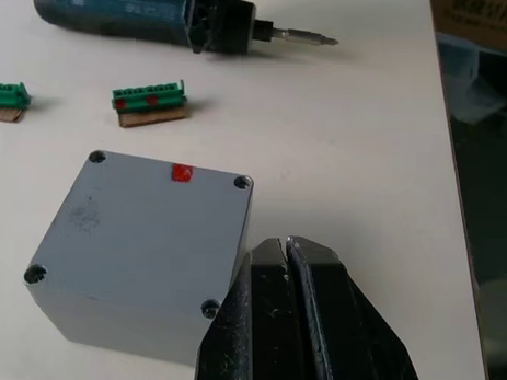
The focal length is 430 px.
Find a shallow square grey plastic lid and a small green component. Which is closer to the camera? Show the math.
Shallow square grey plastic lid: pixel (142, 245), depth ~ 16.8 cm
Small green component: pixel (161, 95), depth ~ 28.6 cm
Comparison: 16.8 < 28.6
Closer to the camera: shallow square grey plastic lid
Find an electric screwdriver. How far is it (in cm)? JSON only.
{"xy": [101, 7], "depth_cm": 31.8}
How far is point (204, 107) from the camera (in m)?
0.304
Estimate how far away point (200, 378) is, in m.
0.061
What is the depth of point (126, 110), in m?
0.285
